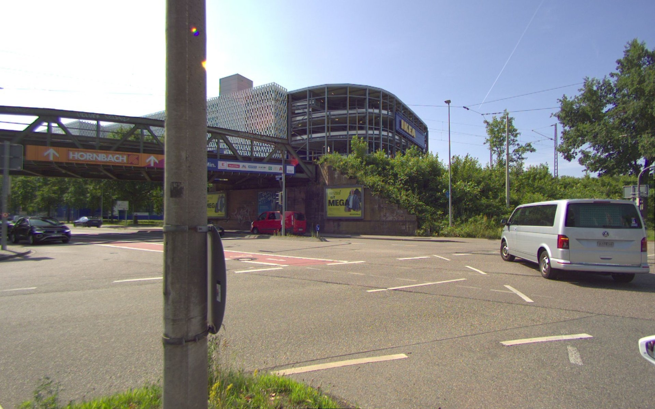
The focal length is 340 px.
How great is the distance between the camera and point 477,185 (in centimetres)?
2793

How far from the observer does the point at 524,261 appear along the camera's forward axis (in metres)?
11.1

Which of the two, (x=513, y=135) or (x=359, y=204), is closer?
(x=359, y=204)

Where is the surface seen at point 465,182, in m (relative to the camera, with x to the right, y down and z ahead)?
(11.21, -1.93, 27.88)

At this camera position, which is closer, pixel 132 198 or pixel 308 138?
pixel 132 198

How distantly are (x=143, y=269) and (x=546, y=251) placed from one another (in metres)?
11.1

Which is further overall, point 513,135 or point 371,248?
point 513,135

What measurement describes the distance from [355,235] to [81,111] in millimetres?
22272

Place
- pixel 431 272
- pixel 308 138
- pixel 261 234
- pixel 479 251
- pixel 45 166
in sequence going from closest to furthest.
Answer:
pixel 431 272 < pixel 479 251 < pixel 261 234 < pixel 45 166 < pixel 308 138

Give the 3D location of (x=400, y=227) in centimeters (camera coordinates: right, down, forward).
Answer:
(573, 161, 2720)

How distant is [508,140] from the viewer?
34.6m

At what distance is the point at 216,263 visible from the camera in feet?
36.1

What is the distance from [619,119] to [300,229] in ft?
142

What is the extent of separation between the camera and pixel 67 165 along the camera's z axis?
1089 inches

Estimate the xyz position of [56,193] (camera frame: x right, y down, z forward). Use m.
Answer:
(-57.88, -2.66, 71.17)

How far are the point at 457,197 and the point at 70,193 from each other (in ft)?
233

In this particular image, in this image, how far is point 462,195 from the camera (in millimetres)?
27802

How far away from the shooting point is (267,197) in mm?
34028

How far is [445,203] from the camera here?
28.2 metres

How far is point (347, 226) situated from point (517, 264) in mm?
19756

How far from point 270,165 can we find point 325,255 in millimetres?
19257

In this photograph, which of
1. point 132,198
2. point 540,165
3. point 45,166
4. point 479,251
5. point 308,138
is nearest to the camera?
point 479,251

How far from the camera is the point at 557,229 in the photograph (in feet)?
25.3
